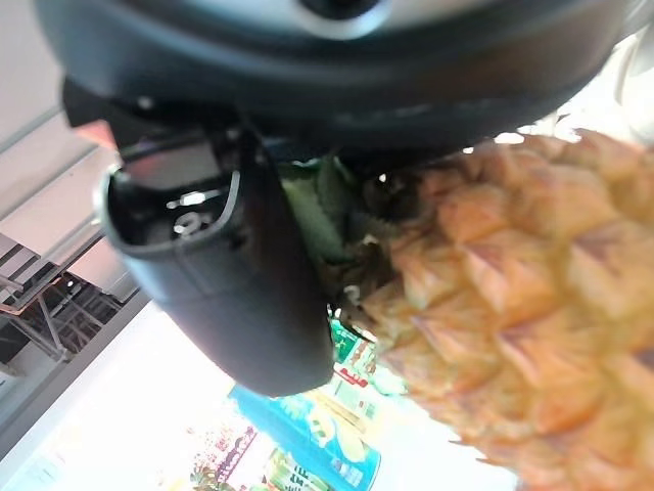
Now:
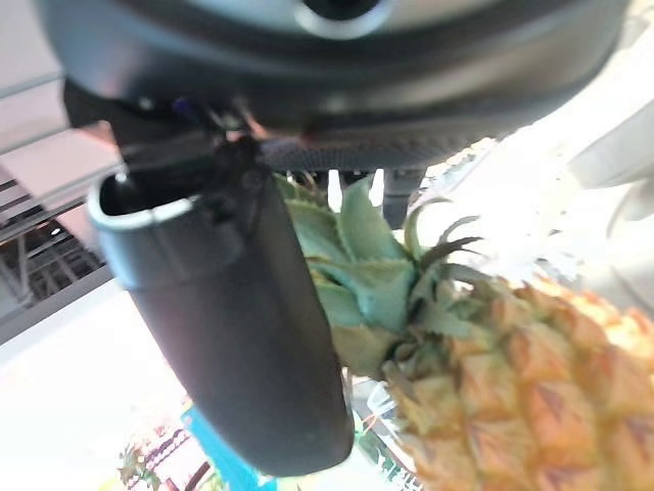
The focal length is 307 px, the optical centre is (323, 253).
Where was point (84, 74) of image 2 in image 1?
on the gripper
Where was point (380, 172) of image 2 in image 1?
out of view
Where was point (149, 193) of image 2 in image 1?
on the gripper
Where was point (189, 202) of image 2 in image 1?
moved
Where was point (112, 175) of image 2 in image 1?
on the gripper
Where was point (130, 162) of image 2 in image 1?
on the gripper
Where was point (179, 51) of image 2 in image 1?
on the gripper
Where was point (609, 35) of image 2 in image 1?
on the gripper
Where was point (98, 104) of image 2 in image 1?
on the gripper
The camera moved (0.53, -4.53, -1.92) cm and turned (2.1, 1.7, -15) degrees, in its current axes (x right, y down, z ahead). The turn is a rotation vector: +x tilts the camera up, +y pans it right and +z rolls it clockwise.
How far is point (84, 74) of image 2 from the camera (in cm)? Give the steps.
Match in image 1: it moves with the camera, so can't triangulate
Estimated depth ≈ 4.8 cm
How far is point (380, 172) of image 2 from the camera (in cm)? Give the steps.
Match in image 1: out of view, so can't triangulate
Estimated depth ≈ 11.5 cm
